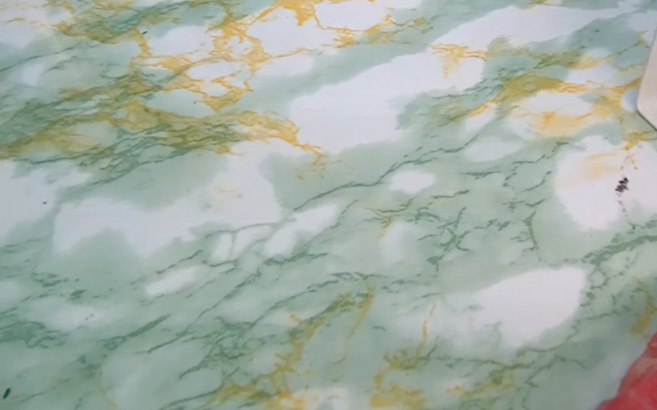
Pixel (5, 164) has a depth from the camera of 275 millimeters.
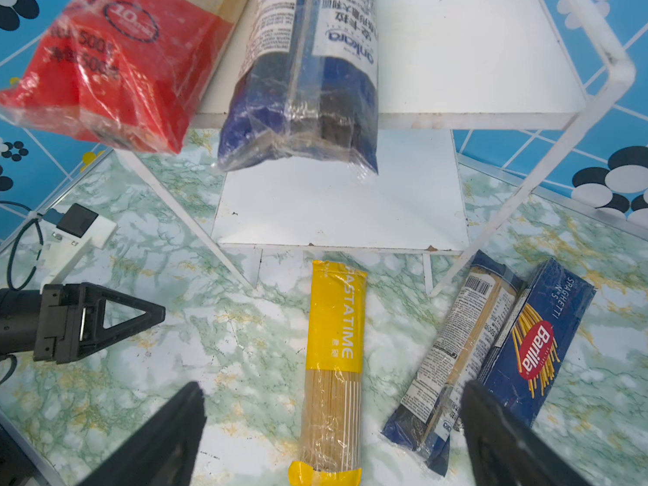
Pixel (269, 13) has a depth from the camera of 146 millimeters.
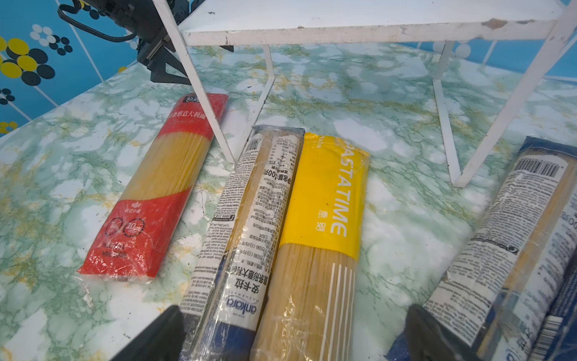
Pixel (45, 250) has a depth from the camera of 300 millimeters.
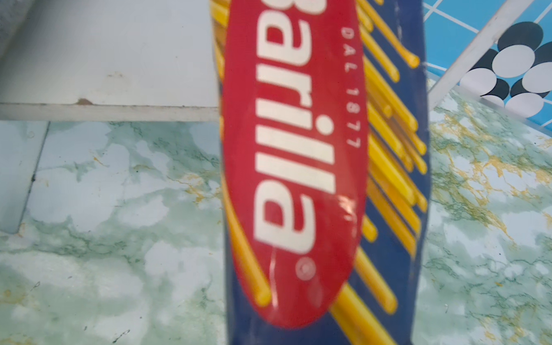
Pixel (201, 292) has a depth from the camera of 257 millimeters.
